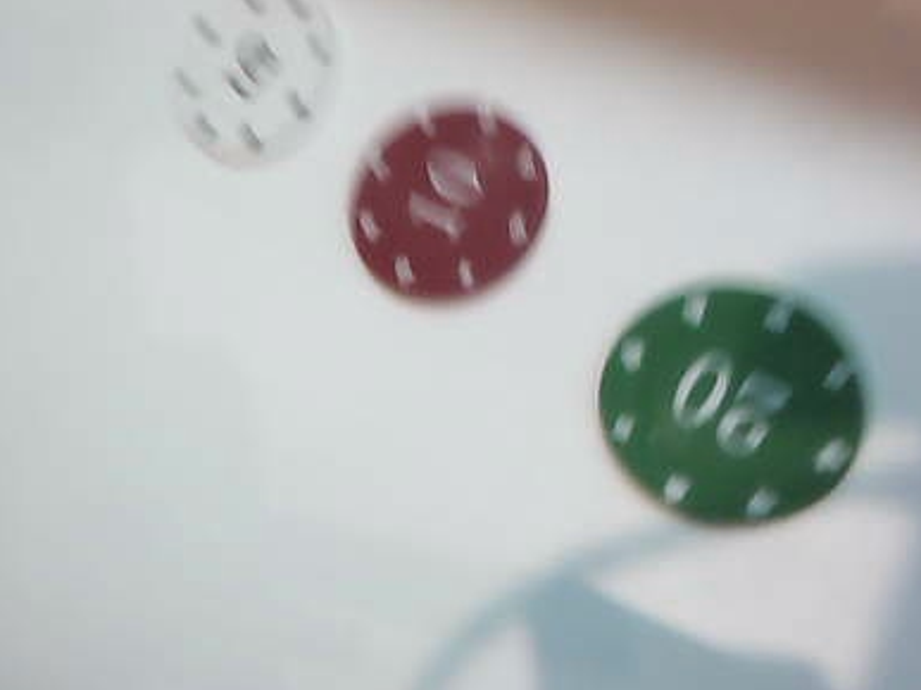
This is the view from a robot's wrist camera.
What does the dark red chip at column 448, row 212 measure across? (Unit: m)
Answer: The dark red chip at column 448, row 212: about 0.038m.
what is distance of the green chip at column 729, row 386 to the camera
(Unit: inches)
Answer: I'd estimate 6.8in.
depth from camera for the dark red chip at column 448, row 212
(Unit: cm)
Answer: 20.3cm or so.
